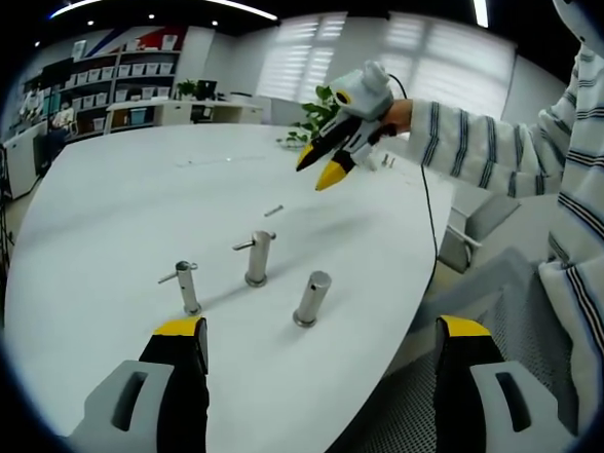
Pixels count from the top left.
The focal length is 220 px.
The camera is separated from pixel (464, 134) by 231 millimeters.
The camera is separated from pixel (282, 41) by 2969 millimeters.
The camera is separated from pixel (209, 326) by 183 millimeters.
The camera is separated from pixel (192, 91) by 2452 millimeters.
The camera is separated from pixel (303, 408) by 136 millimeters.
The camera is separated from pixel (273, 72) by 3278 millimeters.
